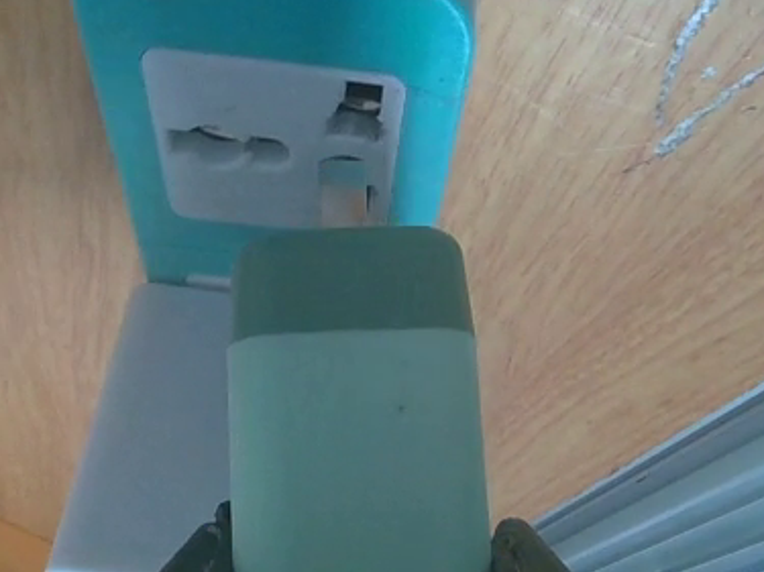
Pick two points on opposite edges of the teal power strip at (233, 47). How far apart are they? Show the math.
Physical span ≈ 4.7 cm
Opposite edges: (84, 41), (470, 58)
Span in pixels = √((470 - 84)² + (58 - 41)²) = 386 px
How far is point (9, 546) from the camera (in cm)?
39.1
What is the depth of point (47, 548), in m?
0.41
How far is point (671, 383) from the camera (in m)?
0.22
